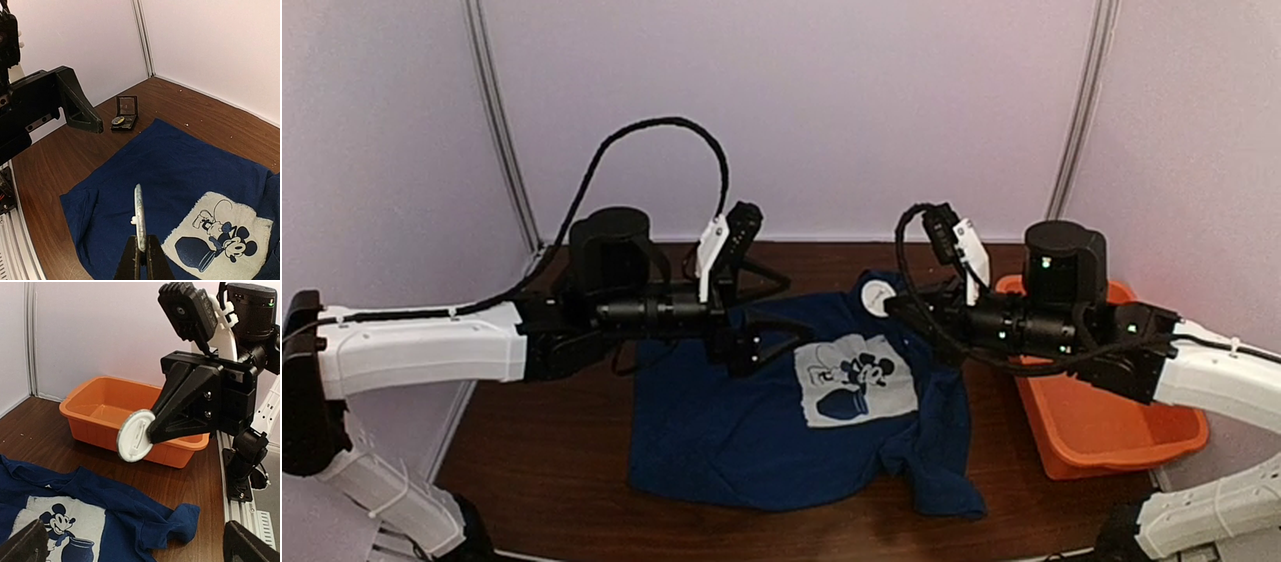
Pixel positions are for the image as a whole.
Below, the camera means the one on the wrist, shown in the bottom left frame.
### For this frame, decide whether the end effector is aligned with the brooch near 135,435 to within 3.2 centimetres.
Yes.

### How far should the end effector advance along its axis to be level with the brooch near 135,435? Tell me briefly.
8.0 centimetres from the fingertips.

